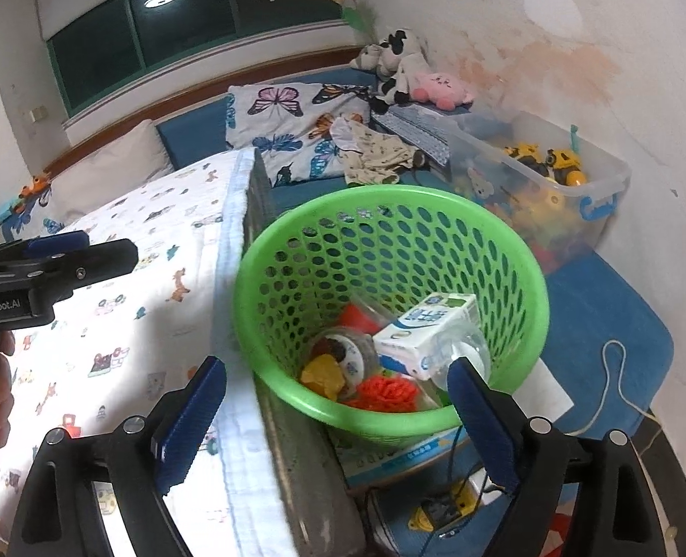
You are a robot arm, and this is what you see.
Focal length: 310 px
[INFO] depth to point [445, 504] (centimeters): 27
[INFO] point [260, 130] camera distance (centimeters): 109
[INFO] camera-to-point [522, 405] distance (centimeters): 42
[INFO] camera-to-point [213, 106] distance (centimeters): 108
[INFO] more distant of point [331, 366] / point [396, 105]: point [396, 105]
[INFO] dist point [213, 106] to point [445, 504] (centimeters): 143
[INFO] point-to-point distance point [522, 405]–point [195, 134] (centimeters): 142
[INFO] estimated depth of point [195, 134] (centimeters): 112
